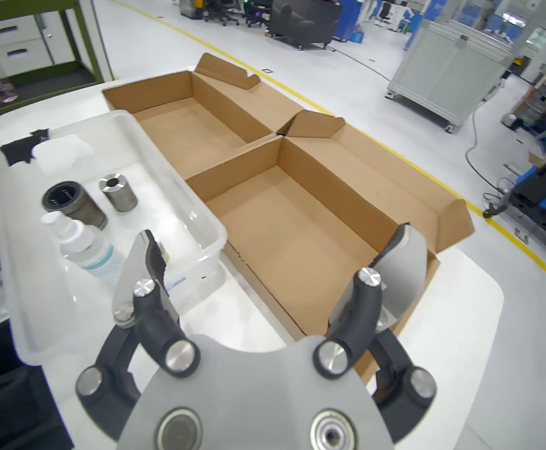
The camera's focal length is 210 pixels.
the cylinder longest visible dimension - 6.2 cm
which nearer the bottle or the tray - The bottle
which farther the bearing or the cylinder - The cylinder
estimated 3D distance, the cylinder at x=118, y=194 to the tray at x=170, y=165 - 10.4 cm
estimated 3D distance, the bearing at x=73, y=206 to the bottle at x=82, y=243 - 10.0 cm
